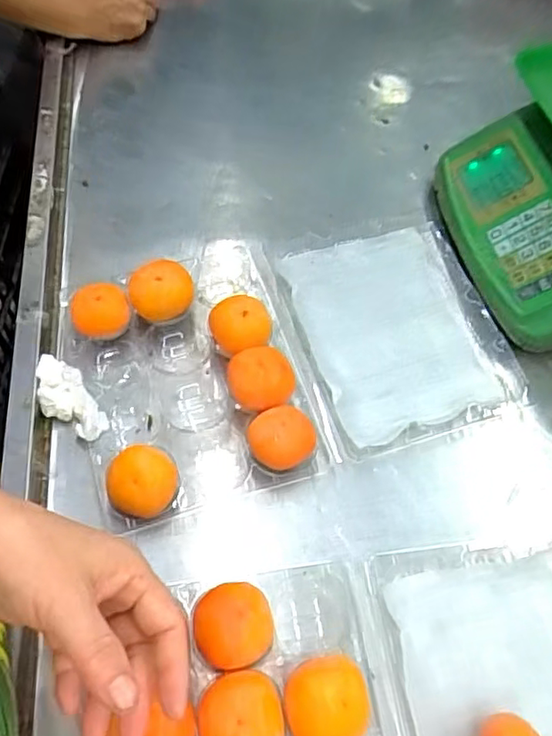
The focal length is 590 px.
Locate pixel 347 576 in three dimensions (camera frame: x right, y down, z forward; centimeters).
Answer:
(5.0, 14.7, 41.7)

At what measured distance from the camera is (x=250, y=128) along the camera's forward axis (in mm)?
659

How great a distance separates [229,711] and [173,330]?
29.4 cm

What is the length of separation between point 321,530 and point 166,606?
0.172 m

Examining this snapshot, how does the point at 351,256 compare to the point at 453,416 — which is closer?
the point at 453,416

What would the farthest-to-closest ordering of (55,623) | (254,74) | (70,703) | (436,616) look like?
1. (254,74)
2. (436,616)
3. (70,703)
4. (55,623)

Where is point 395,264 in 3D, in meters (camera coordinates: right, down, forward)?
(0.114, -0.099, 0.565)

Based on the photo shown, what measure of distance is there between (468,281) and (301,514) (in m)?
0.261

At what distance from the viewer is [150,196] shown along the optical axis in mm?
595

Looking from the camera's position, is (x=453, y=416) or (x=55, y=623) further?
(x=453, y=416)

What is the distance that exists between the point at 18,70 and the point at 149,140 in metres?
0.262

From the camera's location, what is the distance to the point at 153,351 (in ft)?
1.662

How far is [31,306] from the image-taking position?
0.495 m

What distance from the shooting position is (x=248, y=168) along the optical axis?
622mm

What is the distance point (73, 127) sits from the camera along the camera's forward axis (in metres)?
0.652

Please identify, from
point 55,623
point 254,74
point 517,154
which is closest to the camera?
point 55,623

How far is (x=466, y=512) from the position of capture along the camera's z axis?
0.454 metres

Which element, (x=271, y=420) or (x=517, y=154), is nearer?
(x=271, y=420)

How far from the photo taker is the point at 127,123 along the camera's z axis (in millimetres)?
651

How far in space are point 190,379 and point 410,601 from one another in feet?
0.773

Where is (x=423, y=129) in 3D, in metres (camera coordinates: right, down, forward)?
(0.166, -0.268, 0.664)

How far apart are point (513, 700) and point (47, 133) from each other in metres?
0.642

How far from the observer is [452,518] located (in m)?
0.450
